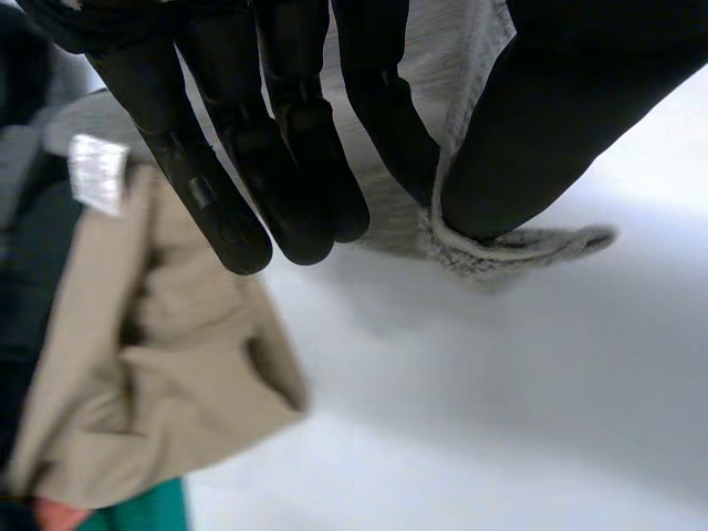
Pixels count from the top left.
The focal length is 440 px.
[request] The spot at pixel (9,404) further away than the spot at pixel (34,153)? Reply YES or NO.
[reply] NO.
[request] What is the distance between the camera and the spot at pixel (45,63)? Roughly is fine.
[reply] 37 cm.
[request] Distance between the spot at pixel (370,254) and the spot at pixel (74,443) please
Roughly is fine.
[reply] 22 cm.
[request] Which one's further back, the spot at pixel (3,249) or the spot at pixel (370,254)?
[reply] The spot at pixel (3,249).
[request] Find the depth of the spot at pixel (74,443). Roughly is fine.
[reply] 27 cm.
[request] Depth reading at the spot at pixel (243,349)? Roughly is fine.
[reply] 26 cm.
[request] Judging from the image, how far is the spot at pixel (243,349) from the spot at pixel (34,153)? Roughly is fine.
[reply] 25 cm.
